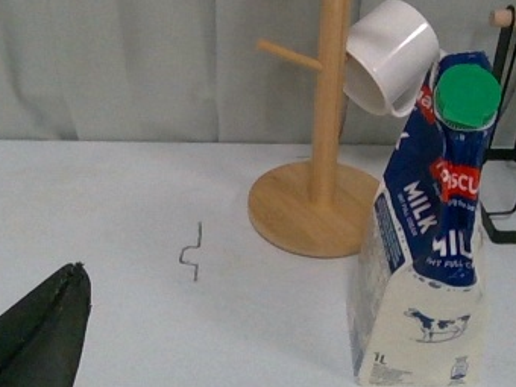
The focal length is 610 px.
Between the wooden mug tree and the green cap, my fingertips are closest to the green cap.
